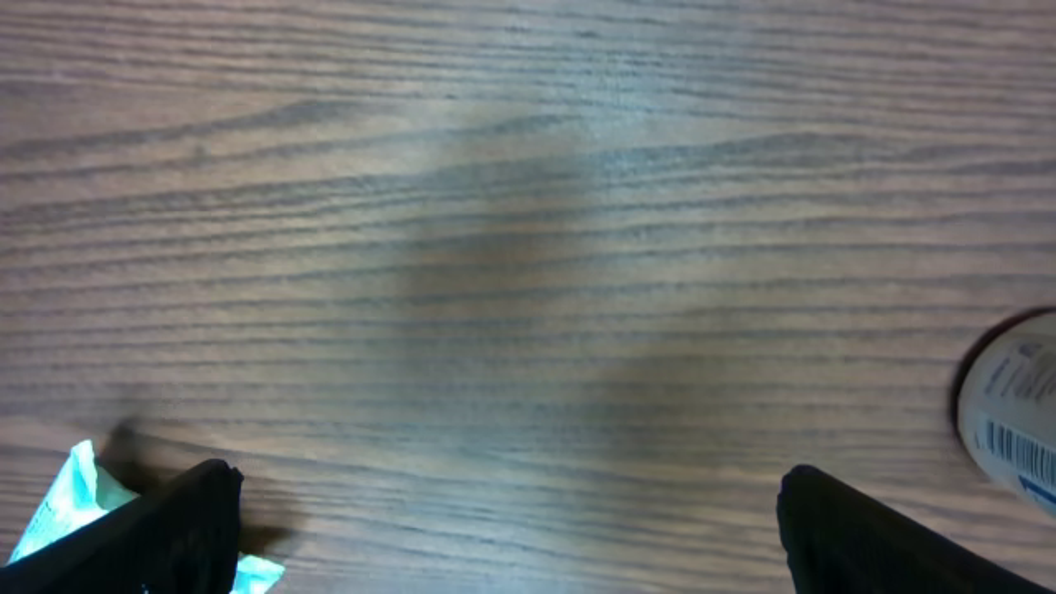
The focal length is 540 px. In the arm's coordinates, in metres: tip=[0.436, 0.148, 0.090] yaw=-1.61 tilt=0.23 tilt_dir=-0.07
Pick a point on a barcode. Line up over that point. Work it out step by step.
Barcode: pixel (1010, 444)
Going straight down, the gripper lands at: (522, 342)
Offset right in the picture ≈ 0.149 m
Offset up in the picture ≈ -0.023 m
Picture right, in the arm's axes = (cos(yaw), sin(yaw)) = (cos(-1.61), sin(-1.61)) = (-0.039, -0.999)
Picture up, in the arm's axes = (-sin(yaw), cos(yaw)) = (0.999, -0.039)
Move = offset right × picture right + offset up × picture up = 0.149 × (-0.039, -0.999) + (-0.023) × (0.999, -0.039) = (-0.029, -0.148) m
Goal = tip + move = (0.436, 0.148) + (-0.029, -0.148) = (0.407, 0.000) m
Length of the move = √((-0.029)² + (-0.148)²) = 0.151 m
Lined up before the move (within 0.02 m)? 0.151 ≥ 0.02, so no
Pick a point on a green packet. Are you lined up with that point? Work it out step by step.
Green packet: pixel (86, 495)
Going straight down, the gripper lands at: (522, 342)
Offset right in the picture ≈ -0.143 m
Offset up in the picture ≈ -0.047 m
Picture right, in the arm's axes = (cos(yaw), sin(yaw)) = (cos(-1.61), sin(-1.61)) = (-0.039, -0.999)
Picture up, in the arm's axes = (-sin(yaw), cos(yaw)) = (0.999, -0.039)
Move = offset right × picture right + offset up × picture up = -0.143 × (-0.039, -0.999) + (-0.047) × (0.999, -0.039) = (-0.041, 0.145) m
Goal = tip + move = (0.436, 0.148) + (-0.041, 0.145) = (0.395, 0.293) m
Length of the move = √((-0.041)² + 0.145²) = 0.151 m
Lined up (within 0.02 m)? 0.151 ≥ 0.02, so no
